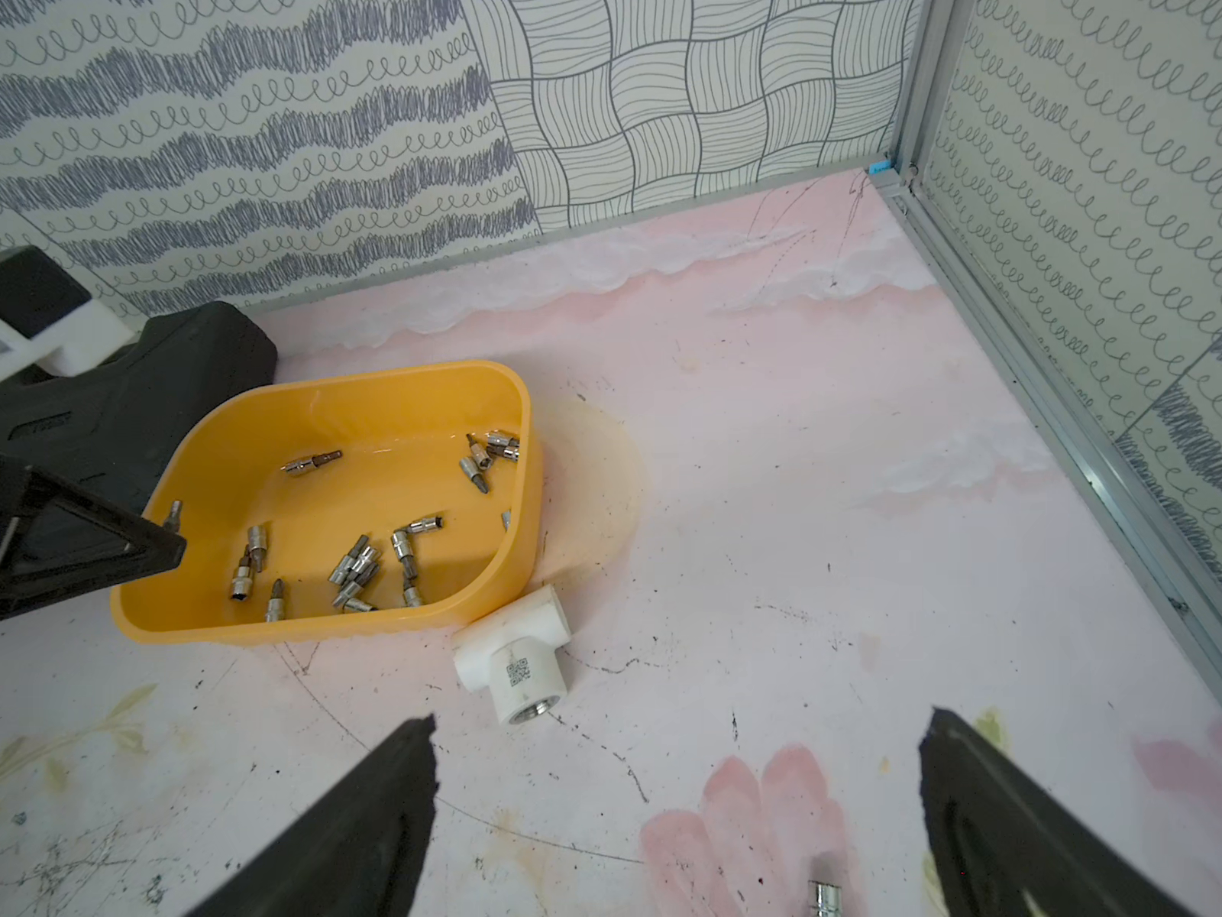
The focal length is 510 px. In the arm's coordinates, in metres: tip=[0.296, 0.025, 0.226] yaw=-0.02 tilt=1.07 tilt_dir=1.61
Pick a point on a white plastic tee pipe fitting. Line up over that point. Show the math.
White plastic tee pipe fitting: at (508, 644)
Spot straight below the gripper: (718, 797)
Gap right in the picture ≈ -0.112 m
Gap up in the picture ≈ 0.064 m
Picture right, in the arm's axes = (cos(yaw), sin(yaw)) = (cos(-0.02), sin(-0.02)) = (1.000, -0.020)
Picture up, in the arm's axes = (-sin(yaw), cos(yaw)) = (0.020, 1.000)
Move = gap right * picture right + gap up * picture up = -0.112 * (1.000, -0.020) + 0.064 * (0.020, 1.000) = (-0.111, 0.066) m
Goal = tip + move = (0.296, 0.025) + (-0.111, 0.066) = (0.185, 0.091) m
Length of the move = sqrt((-0.111)^2 + 0.066^2) = 0.129 m
Lined up already (within 0.02 m)? 0.129 >= 0.02, so no
